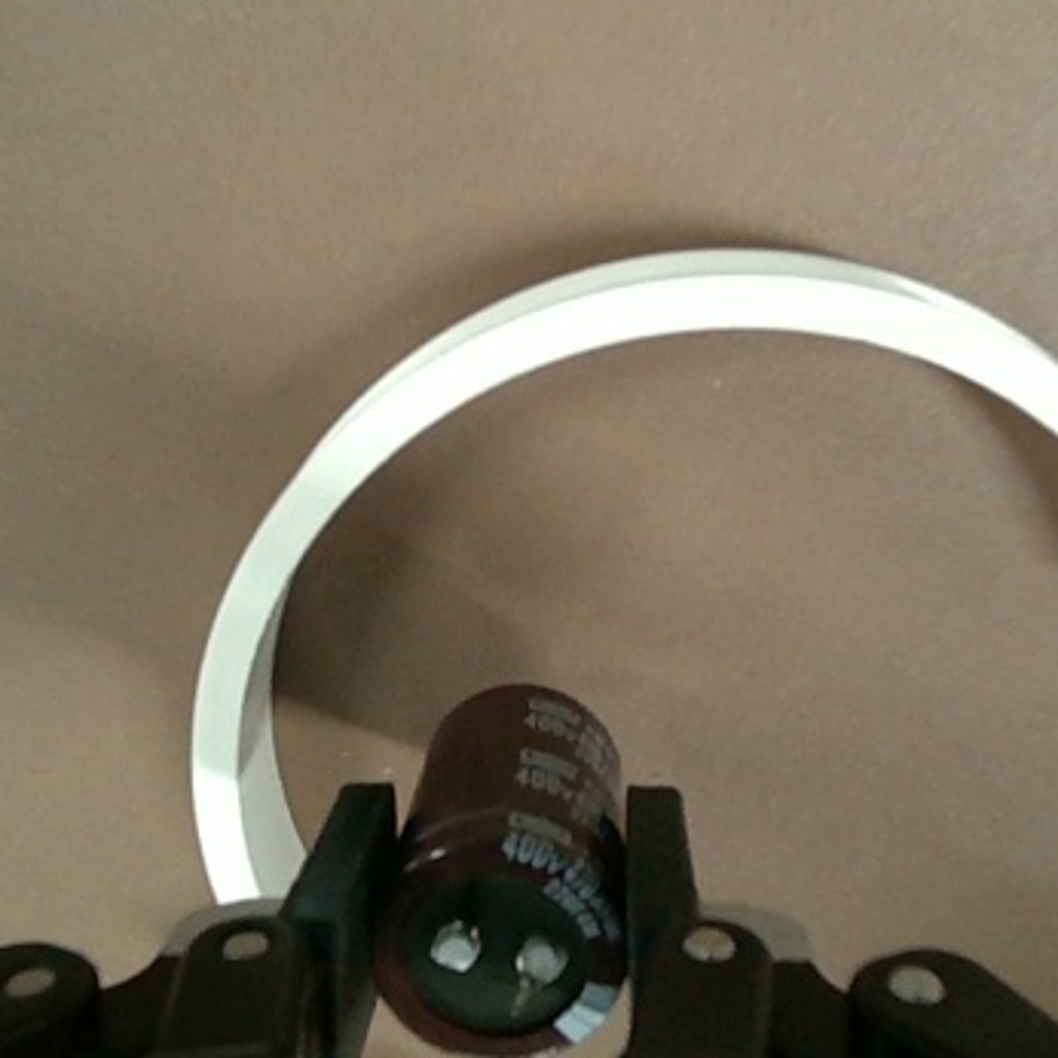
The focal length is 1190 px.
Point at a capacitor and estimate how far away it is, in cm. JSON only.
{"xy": [503, 857], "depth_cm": 13.5}
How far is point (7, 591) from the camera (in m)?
0.19
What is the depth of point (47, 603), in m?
0.19
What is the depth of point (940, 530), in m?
0.19
